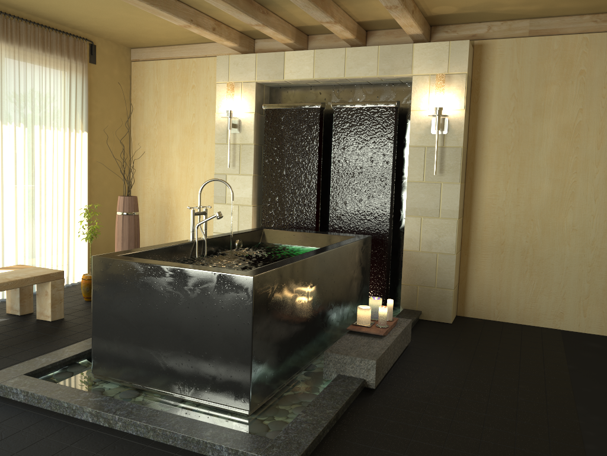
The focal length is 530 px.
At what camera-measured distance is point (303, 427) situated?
248cm

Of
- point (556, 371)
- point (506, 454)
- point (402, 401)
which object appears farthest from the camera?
point (556, 371)

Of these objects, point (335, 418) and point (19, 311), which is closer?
point (335, 418)

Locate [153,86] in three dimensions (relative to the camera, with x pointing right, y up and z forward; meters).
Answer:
(-1.74, 1.54, 6.10)

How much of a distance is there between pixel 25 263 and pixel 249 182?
228cm

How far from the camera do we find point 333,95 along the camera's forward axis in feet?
17.1

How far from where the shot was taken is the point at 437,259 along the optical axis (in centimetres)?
463

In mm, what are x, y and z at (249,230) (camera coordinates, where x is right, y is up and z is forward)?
(-477, -94, 4623)

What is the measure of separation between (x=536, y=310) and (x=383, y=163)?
1.87 metres

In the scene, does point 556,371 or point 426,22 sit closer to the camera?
point 556,371

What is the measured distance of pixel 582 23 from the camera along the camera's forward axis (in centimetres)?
434

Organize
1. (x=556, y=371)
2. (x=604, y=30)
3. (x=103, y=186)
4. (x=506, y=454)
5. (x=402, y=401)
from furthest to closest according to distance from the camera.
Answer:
(x=103, y=186)
(x=604, y=30)
(x=556, y=371)
(x=402, y=401)
(x=506, y=454)

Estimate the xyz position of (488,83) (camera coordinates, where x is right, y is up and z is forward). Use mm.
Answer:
(1640, 1211, 4668)

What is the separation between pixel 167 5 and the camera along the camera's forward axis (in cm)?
422

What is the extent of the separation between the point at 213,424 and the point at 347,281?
180 centimetres

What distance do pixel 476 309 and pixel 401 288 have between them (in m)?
0.73

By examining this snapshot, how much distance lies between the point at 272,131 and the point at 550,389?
10.8ft

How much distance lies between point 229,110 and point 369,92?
1.38 meters

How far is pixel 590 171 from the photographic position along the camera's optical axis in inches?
173

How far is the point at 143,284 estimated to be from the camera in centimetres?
291

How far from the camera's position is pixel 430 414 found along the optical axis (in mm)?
2843

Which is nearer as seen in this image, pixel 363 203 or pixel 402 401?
pixel 402 401

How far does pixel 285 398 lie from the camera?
2941 millimetres
